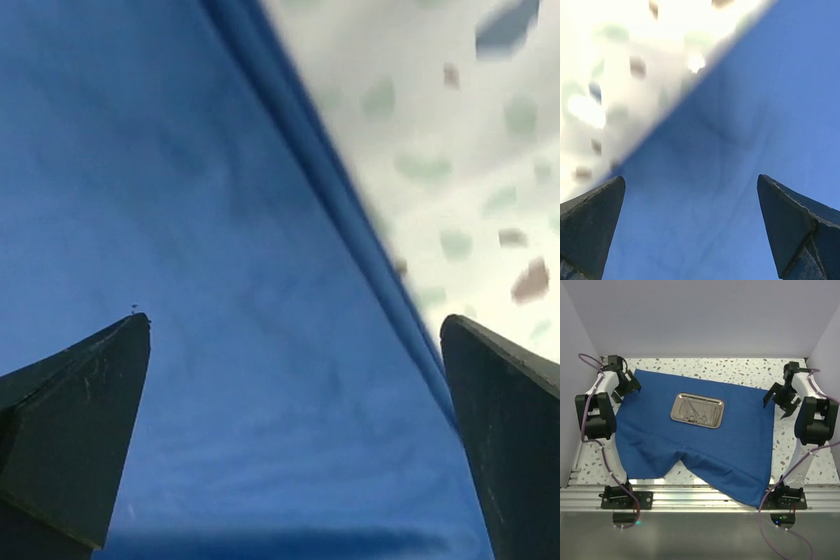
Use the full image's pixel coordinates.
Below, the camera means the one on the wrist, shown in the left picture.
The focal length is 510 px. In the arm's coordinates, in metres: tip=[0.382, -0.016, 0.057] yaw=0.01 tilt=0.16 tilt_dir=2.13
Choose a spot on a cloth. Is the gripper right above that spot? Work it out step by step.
Cloth: pixel (69, 142)
Where the gripper would land: (306, 230)
Gap right in the picture ≈ -0.077 m
Gap up in the picture ≈ 0.033 m
Picture right, in the arm's axes = (cos(yaw), sin(yaw)) = (cos(0.01), sin(0.01)) = (1.000, 0.010)
Picture up, in the arm's axes = (-sin(yaw), cos(yaw)) = (-0.010, 1.000)
Move = gap right · picture right + gap up · picture up = -0.077 · (1.000, 0.010) + 0.033 · (-0.010, 1.000) = (-0.077, 0.032) m
Goal = tip + move = (0.382, -0.016) + (-0.077, 0.032) = (0.305, 0.016) m
Distance to move = √((-0.077)² + 0.032²) = 0.083 m
Lined up (within 0.02 m)? 0.083 ≥ 0.02, so no
